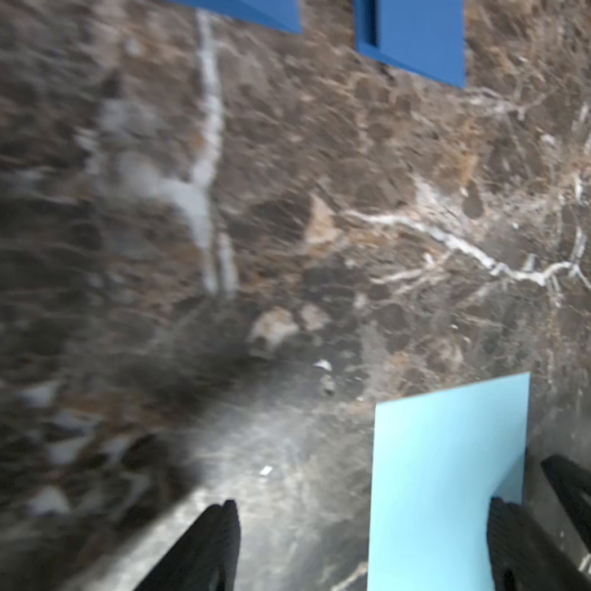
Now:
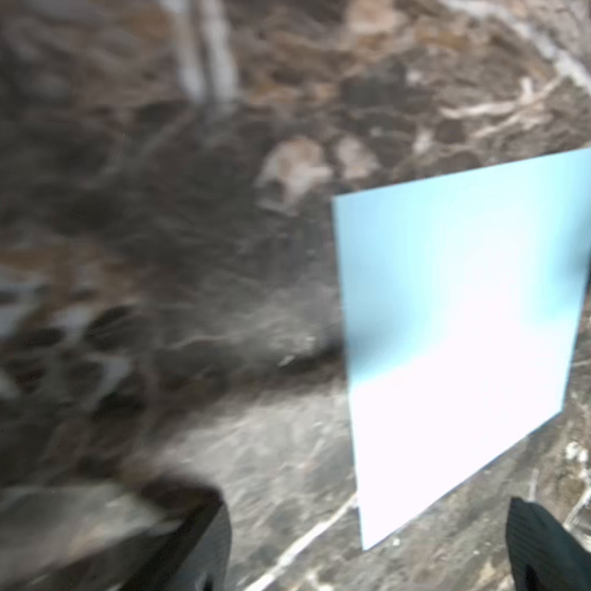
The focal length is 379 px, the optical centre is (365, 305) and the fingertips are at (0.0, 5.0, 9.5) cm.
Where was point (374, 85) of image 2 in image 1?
[325, 271]
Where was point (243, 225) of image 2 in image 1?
[237, 368]
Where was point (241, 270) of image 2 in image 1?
[235, 401]
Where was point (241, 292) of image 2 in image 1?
[234, 417]
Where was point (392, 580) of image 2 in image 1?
out of view
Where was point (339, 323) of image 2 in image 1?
[306, 437]
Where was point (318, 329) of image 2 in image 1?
[290, 443]
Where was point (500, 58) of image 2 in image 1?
[407, 245]
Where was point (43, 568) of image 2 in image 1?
out of view
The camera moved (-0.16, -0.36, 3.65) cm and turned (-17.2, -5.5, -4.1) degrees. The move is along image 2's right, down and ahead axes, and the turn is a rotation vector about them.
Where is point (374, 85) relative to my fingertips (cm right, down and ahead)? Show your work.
Same point in image 1: (325, 271)
Lens distortion: small, but non-square pixels can throw off triangulation
Depth by eye ≈ 8.2 cm
Right of the camera ≈ 0.2 cm
Down from the camera ≈ -4.5 cm
Offset = (right, down, depth) - fingertips = (0.2, -4.5, 8.2) - (0.0, 5.0, 9.5) = (0.2, -9.5, -1.3) cm
Between the fingers? no
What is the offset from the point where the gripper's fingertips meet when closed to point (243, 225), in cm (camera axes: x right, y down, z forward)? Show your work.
Same point in image 1: (237, 368)
Lens distortion: small
With the camera's turn undone = (237, 368) rotated by (17.2, 5.5, 4.1) degrees = (277, 245)
Disparity in x = 277 - 243 = 34 px
Pixels from centre = 277 - 365 = -88 px
Depth = (focal length × move right - pixels from centre × move ahead) / disparity = (379 × (-0.16) - (-88) × 3.65) / 34 = (-60.64 - (-321.2)) / 34 = 260.56 / 34 = 7.7 cm
Right of the camera = (x - centre x) × depth / focal length = (243 - 365) × 7.7 / 379 = -2.5 cm
Down from the camera = (y - centre y) × depth / focal length = (225 - 305) × 7.7 / 379 = -1.6 cm
Offset = (right, down, depth) - fingertips = (-2.5, -1.6, 7.7) - (0.0, 5.0, 9.5) = (-2.5, -6.6, -1.8) cm
Between the fingers? no
